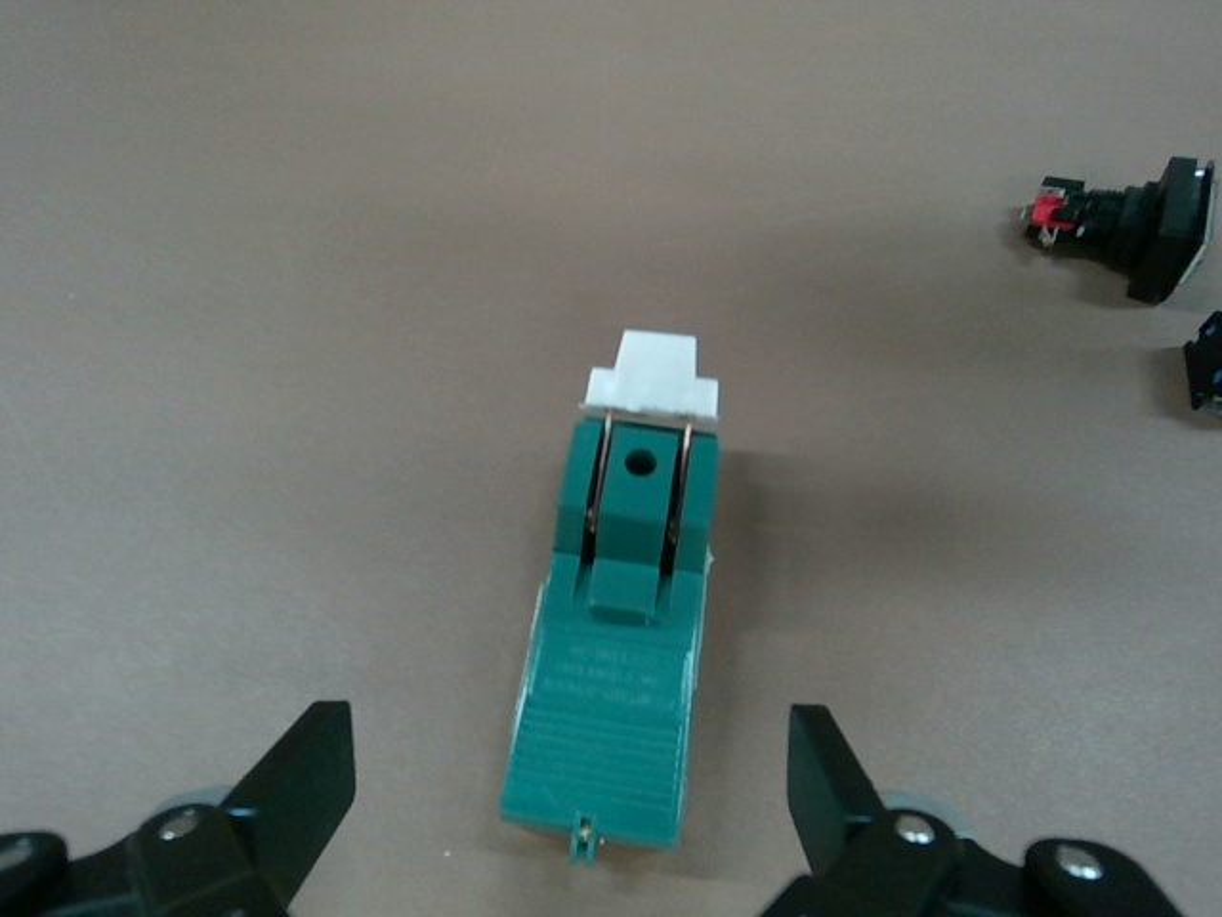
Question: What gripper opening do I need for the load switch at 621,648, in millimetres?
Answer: 44 millimetres

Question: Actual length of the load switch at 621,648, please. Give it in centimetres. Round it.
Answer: 14 centimetres

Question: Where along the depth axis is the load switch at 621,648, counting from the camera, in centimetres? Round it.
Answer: 19 centimetres

